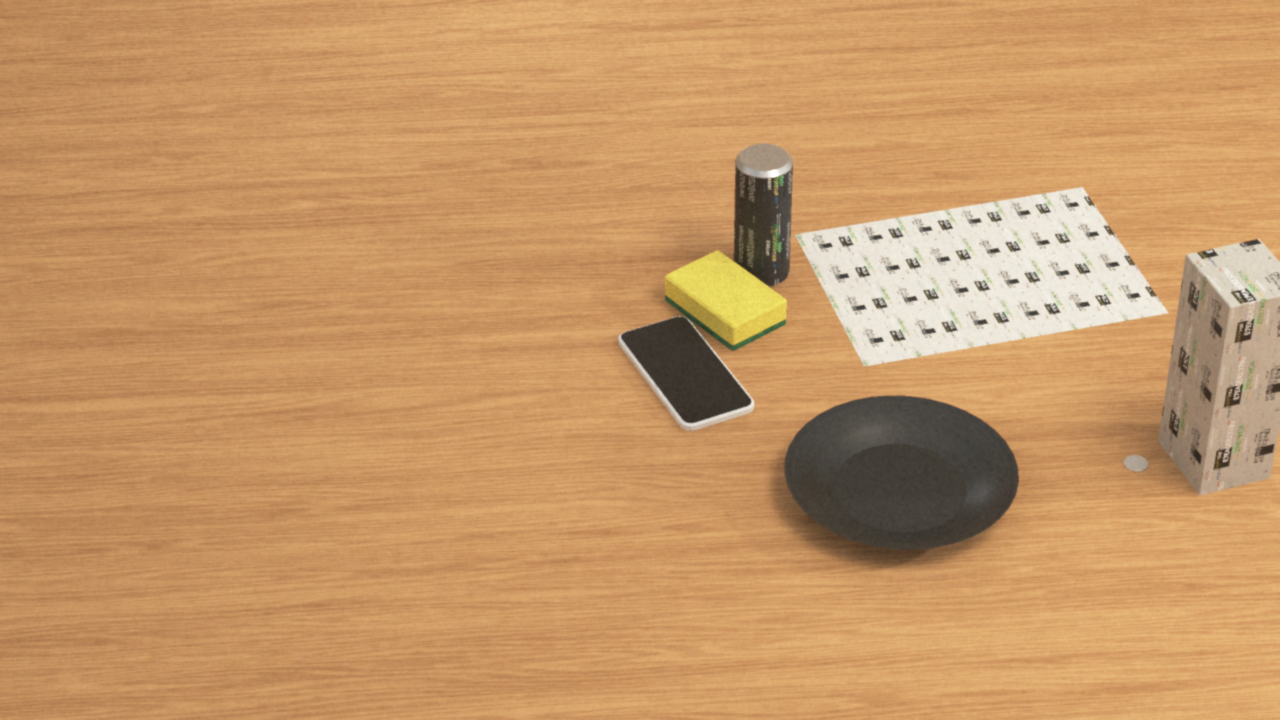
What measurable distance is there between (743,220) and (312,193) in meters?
0.46

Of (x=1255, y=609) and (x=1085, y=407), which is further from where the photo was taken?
(x=1085, y=407)

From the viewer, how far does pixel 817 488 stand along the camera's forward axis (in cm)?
226.6

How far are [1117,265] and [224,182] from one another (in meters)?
0.88

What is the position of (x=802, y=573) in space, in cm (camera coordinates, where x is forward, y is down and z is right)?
(219.9, 17.7, 13.4)

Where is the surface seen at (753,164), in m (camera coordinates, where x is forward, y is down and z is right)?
(2.427, -0.179, 0.104)

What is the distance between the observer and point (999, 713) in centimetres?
207.3

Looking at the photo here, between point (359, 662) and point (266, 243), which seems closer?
point (359, 662)

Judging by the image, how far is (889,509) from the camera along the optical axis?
2.25m

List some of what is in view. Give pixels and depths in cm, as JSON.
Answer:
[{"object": "coin", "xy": [1135, 463], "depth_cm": 229.9}, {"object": "box", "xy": [1225, 368], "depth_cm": 218.2}]

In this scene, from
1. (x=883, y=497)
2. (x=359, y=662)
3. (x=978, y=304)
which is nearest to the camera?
(x=359, y=662)

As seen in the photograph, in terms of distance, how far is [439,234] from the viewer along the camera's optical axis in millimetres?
2574

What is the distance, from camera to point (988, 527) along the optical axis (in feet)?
7.23

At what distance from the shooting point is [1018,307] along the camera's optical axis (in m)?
2.48

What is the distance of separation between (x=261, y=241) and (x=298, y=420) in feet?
0.91

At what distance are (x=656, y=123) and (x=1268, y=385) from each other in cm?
76.5

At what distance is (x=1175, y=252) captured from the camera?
2540mm

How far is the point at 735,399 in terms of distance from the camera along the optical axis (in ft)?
7.75
